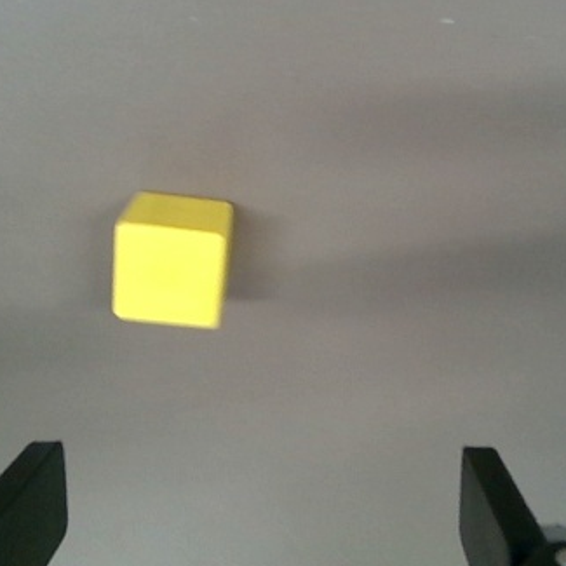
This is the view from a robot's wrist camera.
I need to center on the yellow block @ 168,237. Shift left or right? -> Left.
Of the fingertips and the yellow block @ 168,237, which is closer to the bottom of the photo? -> The fingertips.
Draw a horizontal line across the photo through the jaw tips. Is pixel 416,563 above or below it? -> Below.
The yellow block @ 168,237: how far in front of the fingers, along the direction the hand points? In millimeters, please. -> About 146 millimeters.
